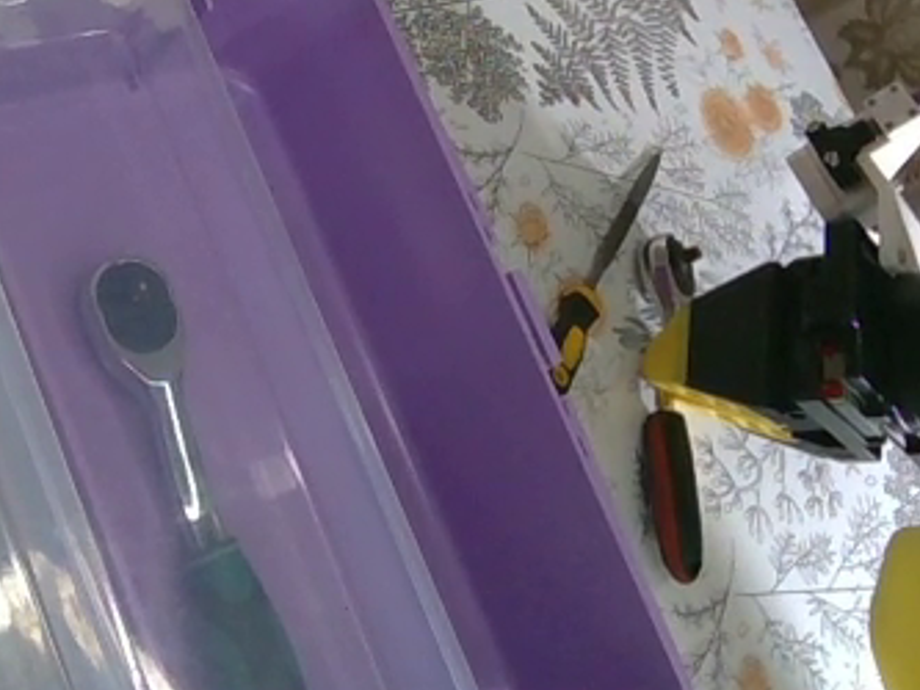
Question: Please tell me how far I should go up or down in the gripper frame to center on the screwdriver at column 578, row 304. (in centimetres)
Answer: It's 15.8 centimetres down.

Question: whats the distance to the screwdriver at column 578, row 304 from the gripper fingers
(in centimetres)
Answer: That's about 35.9 centimetres.

